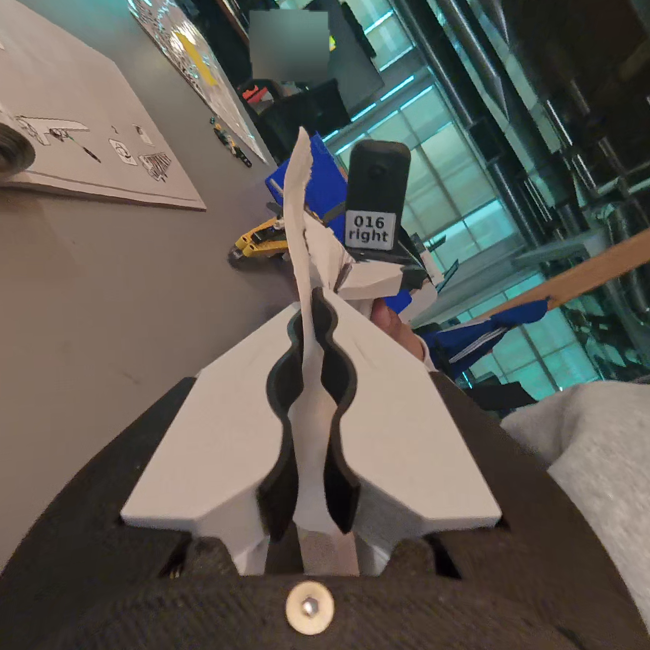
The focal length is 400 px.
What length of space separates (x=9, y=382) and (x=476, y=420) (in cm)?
12.7

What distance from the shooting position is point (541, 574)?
0.057 m

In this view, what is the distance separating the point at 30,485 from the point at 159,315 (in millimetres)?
104

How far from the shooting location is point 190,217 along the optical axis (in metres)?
0.294

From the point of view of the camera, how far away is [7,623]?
5.0 cm

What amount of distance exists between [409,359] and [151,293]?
15.0cm

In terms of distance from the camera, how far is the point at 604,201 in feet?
13.653

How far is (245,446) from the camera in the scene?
0.248 ft

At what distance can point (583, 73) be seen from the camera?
3.882 m

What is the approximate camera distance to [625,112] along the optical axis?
3.619 m

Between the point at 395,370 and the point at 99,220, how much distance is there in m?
0.170

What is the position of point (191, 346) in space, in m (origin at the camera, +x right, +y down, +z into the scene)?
(-0.071, 0.012, 0.207)

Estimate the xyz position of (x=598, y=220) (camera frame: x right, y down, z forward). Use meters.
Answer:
(2.598, -0.988, 3.920)

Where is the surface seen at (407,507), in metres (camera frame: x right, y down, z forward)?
(0.013, 0.030, 0.065)

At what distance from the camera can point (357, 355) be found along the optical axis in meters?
0.102

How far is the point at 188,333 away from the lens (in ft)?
0.689
